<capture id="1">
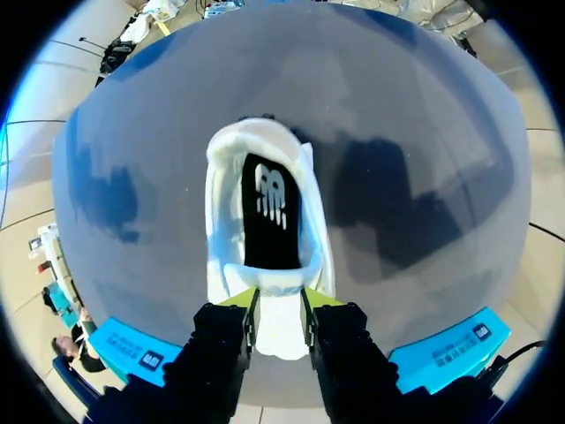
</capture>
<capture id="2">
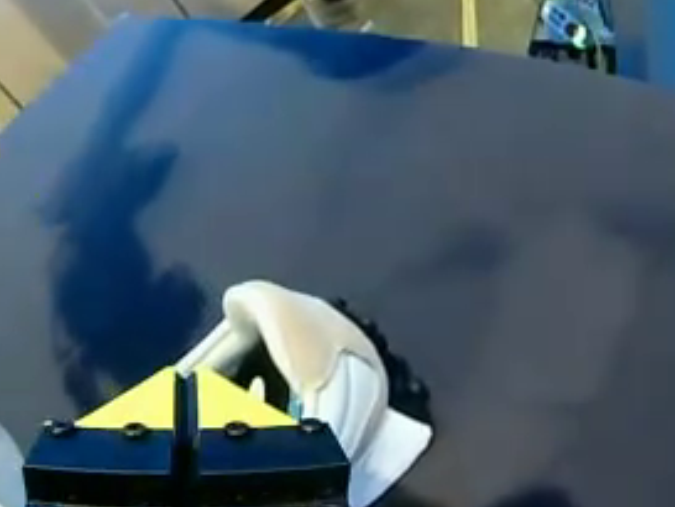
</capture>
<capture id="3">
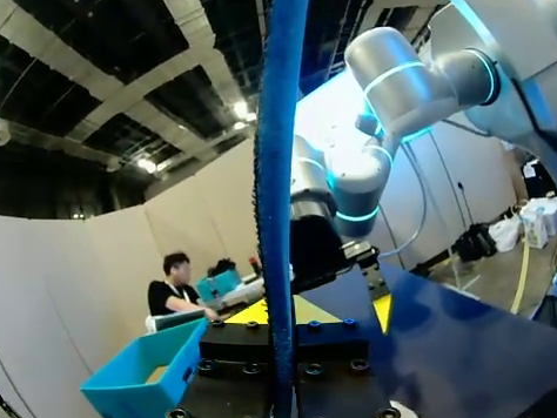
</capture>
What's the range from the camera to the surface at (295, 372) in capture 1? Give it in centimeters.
28.5 cm
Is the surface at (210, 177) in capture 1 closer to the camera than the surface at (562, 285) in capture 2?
yep
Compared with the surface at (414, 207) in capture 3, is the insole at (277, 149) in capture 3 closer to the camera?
yep
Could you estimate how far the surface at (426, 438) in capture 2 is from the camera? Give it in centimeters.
24.6 cm
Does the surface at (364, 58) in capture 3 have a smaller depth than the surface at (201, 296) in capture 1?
nope
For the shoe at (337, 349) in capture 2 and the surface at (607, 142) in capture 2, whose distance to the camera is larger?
the surface at (607, 142) in capture 2
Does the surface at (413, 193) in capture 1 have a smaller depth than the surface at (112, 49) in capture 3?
yep
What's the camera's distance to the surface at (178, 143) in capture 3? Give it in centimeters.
567.1 cm
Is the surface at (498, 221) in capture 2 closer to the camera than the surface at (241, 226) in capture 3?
yep
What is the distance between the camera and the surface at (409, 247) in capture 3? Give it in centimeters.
210.6 cm
